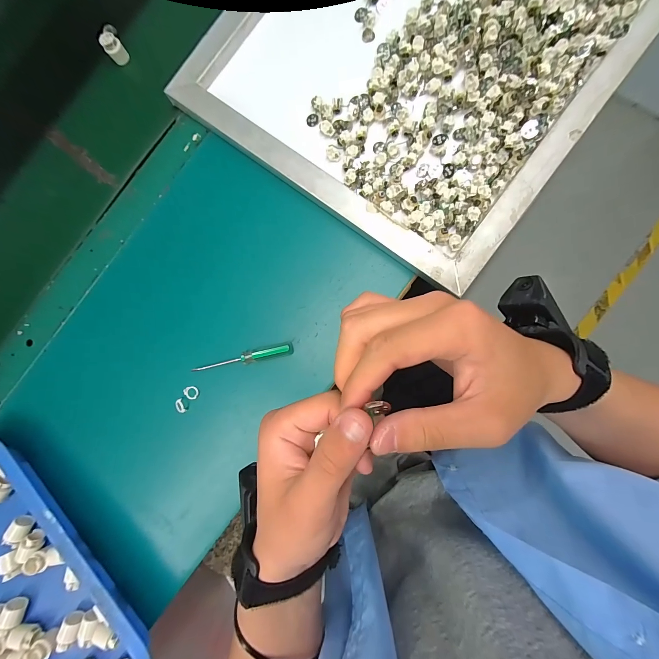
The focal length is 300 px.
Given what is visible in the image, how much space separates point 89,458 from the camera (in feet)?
1.23

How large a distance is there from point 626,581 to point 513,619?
0.07m

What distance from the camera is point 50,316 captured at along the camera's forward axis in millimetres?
377

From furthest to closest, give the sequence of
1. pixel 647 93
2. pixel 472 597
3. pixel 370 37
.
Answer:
1. pixel 647 93
2. pixel 370 37
3. pixel 472 597

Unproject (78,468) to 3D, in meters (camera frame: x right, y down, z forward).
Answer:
(-0.307, 0.170, 0.372)

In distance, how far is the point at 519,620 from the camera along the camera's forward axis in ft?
0.59

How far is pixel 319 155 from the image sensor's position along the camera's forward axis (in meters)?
0.35

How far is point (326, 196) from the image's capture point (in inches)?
13.18

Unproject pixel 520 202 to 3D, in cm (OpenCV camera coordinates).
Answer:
(19.9, -13.3, 31.7)

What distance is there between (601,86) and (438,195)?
0.20m

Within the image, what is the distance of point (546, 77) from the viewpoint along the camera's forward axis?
324 millimetres

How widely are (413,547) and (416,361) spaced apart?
234 millimetres

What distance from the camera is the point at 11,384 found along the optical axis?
0.37 m

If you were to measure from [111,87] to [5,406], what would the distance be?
42.7cm

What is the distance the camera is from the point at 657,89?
3.357ft

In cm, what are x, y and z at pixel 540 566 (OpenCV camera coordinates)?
(12.5, 14.0, 18.0)

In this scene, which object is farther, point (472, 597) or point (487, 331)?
point (472, 597)

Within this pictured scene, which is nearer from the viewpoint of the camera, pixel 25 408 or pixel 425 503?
pixel 425 503

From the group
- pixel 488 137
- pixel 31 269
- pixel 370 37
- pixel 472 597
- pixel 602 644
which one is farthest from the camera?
pixel 31 269

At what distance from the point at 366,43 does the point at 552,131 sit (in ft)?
0.78

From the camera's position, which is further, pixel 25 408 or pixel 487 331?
pixel 25 408

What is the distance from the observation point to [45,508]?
0.32m

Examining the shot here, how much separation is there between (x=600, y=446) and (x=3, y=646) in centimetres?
63.5
